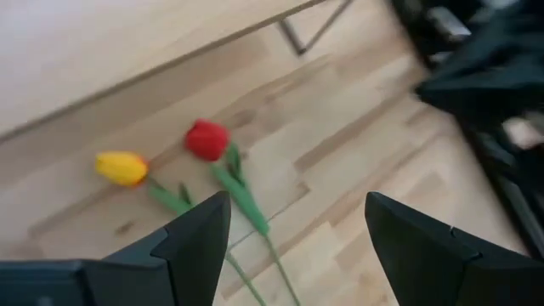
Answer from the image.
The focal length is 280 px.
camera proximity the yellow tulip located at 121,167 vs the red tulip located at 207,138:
The yellow tulip.
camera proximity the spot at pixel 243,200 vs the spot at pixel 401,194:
The spot at pixel 243,200.
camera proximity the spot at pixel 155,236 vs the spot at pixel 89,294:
The spot at pixel 89,294.
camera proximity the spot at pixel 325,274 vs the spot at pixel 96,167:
The spot at pixel 96,167.
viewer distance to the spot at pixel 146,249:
6.2cm.
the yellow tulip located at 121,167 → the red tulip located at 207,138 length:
9.6cm.
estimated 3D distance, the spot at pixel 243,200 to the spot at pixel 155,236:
26.9cm.
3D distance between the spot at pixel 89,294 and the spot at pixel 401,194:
43.3cm.
